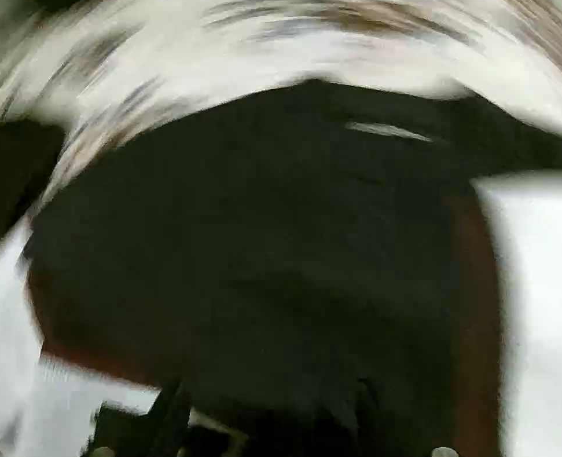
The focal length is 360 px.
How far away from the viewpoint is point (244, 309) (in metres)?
0.14

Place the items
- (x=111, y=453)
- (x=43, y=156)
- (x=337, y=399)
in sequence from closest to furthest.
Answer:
1. (x=111, y=453)
2. (x=337, y=399)
3. (x=43, y=156)

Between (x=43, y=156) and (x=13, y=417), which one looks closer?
(x=13, y=417)

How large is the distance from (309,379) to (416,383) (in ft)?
0.13

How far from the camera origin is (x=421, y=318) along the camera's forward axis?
133mm

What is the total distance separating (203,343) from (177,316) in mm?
18

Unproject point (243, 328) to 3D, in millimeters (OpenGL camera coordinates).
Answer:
(-15, -40, -140)

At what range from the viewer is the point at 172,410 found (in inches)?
3.39

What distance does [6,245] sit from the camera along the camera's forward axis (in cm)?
19.3

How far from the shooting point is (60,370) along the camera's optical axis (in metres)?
0.14

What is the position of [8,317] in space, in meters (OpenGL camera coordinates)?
(-0.158, -0.043, -0.161)

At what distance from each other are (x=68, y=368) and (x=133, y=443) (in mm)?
93

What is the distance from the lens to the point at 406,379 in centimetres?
12.0

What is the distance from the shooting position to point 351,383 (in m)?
0.12

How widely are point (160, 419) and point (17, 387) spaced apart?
0.402 feet

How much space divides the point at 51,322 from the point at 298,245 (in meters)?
0.13

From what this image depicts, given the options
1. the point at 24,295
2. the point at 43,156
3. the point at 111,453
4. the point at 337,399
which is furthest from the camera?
the point at 43,156

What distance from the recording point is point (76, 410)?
125mm

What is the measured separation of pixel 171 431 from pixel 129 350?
0.07m

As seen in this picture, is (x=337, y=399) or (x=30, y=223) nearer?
(x=337, y=399)

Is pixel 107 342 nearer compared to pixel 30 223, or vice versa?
pixel 107 342

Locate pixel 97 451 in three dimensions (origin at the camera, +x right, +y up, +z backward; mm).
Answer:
(-44, -51, -65)

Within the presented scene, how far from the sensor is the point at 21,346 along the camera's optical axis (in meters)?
0.15
